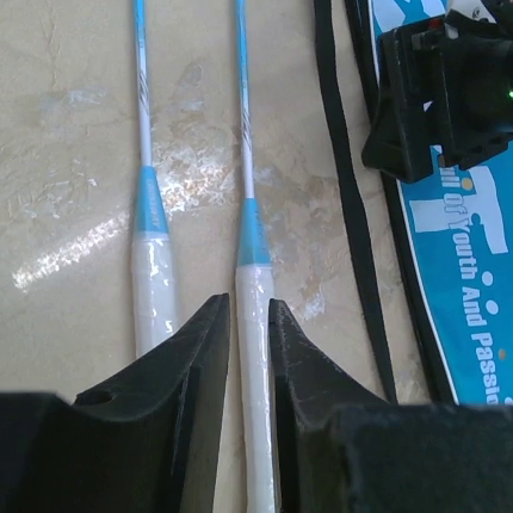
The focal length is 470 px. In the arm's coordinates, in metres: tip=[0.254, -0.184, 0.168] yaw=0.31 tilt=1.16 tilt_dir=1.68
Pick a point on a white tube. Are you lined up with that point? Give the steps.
White tube: pixel (155, 303)
Spot straight below the gripper: (160, 332)
Gap right in the image ~ -0.004 m
Gap up in the image ~ 0.017 m
Image right, in the arm's axes = (cos(yaw), sin(yaw)) = (cos(0.31), sin(0.31)) = (0.952, 0.305)
Image up, in the arm's axes = (-sin(yaw), cos(yaw)) = (-0.305, 0.952)
Move = gap right * image right + gap up * image up = -0.004 * (0.952, 0.305) + 0.017 * (-0.305, 0.952) = (-0.009, 0.015) m
New position = tip + move = (0.254, -0.184) + (-0.009, 0.015) = (0.245, -0.169) m
Distance to move = sqrt((-0.009)**2 + 0.015**2) = 0.017 m
Lined up (within 0.02 m)? 0.017 < 0.02, so yes
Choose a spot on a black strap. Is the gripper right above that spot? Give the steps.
Black strap: pixel (354, 215)
Spot straight below the gripper: (160, 332)
Gap right in the image ~ 0.153 m
Gap up in the image ~ 0.098 m
Image right, in the arm's axes = (cos(yaw), sin(yaw)) = (cos(0.31), sin(0.31)) = (0.952, 0.305)
Image up, in the arm's axes = (-sin(yaw), cos(yaw)) = (-0.305, 0.952)
Move = gap right * image right + gap up * image up = 0.153 * (0.952, 0.305) + 0.098 * (-0.305, 0.952) = (0.116, 0.140) m
New position = tip + move = (0.254, -0.184) + (0.116, 0.140) = (0.370, -0.044) m
Distance to move = sqrt(0.116**2 + 0.140**2) = 0.182 m
Lined up (within 0.02 m)? 0.182 >= 0.02, so no
